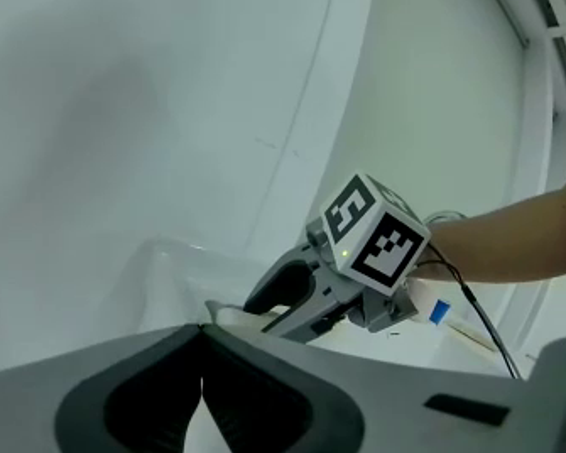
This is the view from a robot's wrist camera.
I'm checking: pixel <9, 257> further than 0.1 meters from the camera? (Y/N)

Y

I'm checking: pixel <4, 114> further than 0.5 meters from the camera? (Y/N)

N

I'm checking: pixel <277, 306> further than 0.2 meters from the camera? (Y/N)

Y

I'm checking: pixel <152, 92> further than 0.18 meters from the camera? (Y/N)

Y

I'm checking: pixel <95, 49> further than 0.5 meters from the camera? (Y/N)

N

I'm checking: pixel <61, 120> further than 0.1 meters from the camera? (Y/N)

Y

